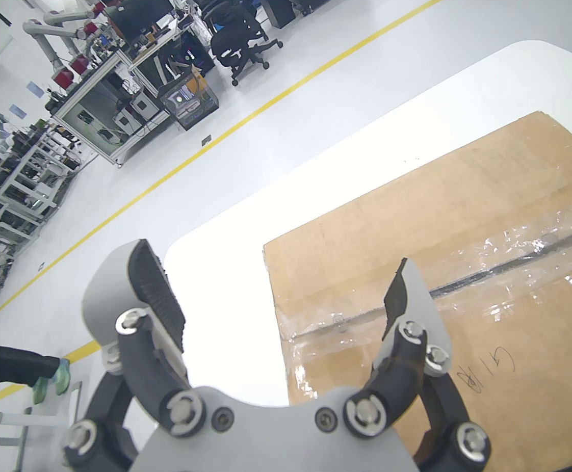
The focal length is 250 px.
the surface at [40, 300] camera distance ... 223 centimeters
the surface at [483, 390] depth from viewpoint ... 14 centimeters
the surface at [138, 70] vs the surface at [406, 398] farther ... The surface at [138, 70]
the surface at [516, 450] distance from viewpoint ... 12 centimeters
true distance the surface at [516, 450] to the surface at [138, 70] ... 338 centimeters
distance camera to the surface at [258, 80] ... 245 centimeters
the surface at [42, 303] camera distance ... 218 centimeters
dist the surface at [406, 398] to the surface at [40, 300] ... 340 centimeters
